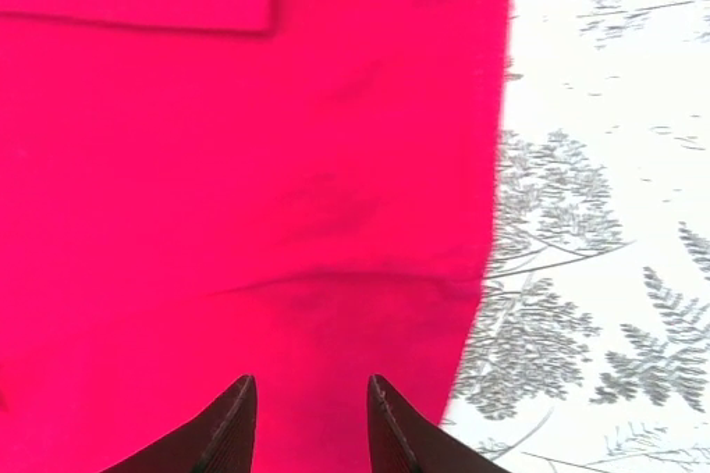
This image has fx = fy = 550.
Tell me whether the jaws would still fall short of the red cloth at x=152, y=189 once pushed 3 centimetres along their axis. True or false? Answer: True.
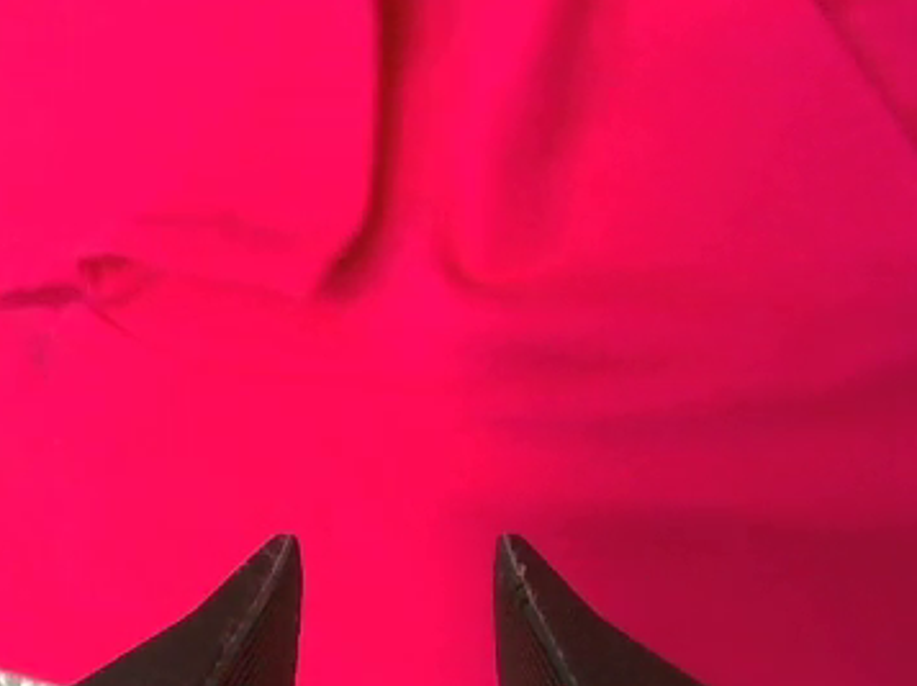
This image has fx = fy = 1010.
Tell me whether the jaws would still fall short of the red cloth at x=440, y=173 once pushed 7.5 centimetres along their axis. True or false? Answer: True.
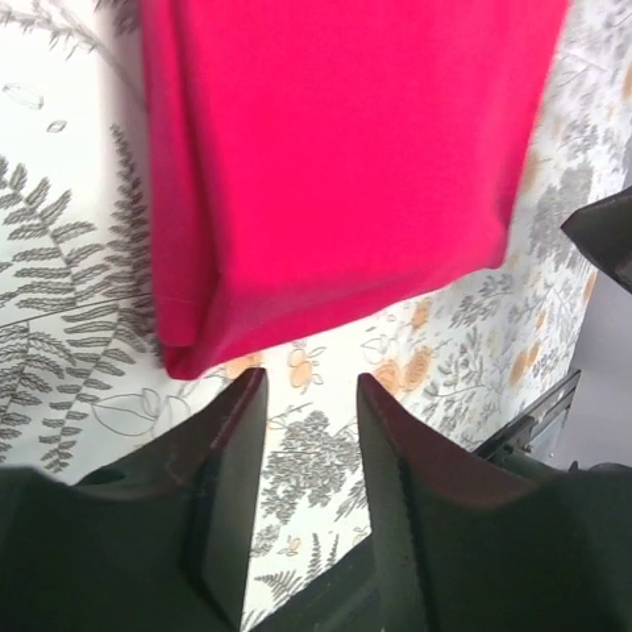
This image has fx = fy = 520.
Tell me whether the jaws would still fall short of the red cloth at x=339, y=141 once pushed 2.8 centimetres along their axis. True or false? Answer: True.
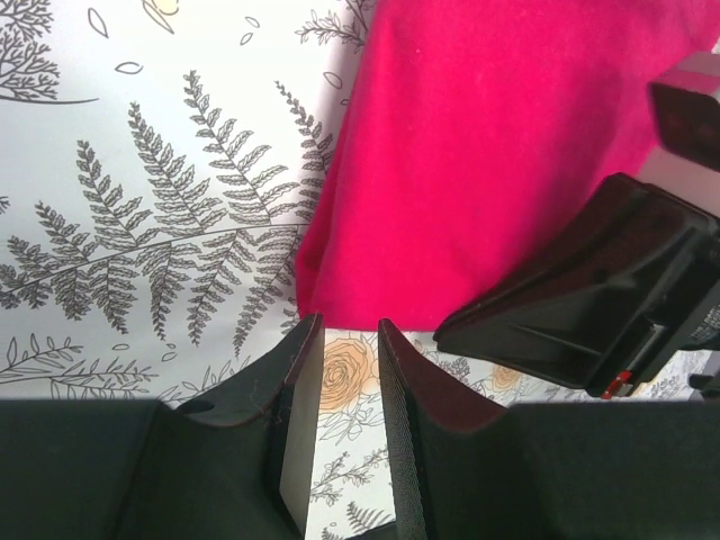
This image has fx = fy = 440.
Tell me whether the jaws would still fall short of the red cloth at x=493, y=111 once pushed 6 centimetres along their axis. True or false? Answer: True.
